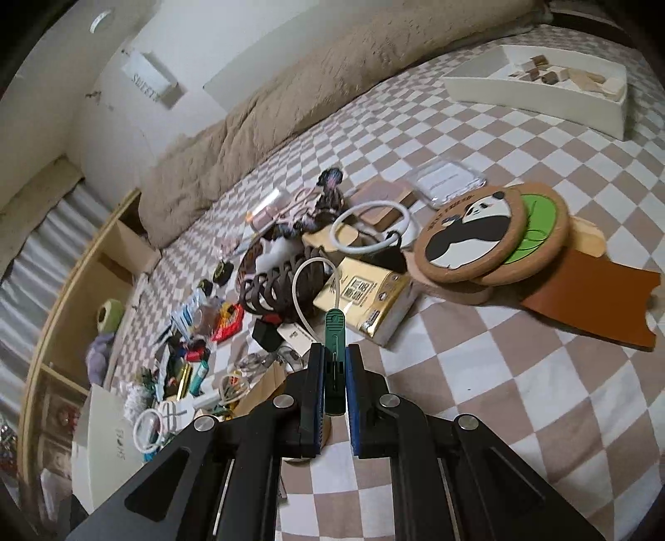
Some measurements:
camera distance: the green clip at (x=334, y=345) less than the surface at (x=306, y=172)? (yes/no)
Yes.
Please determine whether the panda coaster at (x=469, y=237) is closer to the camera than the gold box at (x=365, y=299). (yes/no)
Yes.
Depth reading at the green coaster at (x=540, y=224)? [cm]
11.7 centimeters.
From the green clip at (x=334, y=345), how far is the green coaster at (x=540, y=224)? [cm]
14.3 centimeters.
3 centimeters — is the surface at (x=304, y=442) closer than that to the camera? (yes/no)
No.
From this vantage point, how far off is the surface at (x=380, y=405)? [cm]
7.9 centimeters.
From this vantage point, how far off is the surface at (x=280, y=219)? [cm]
38.9 centimeters.
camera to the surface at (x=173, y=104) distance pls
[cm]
75.2 centimeters.
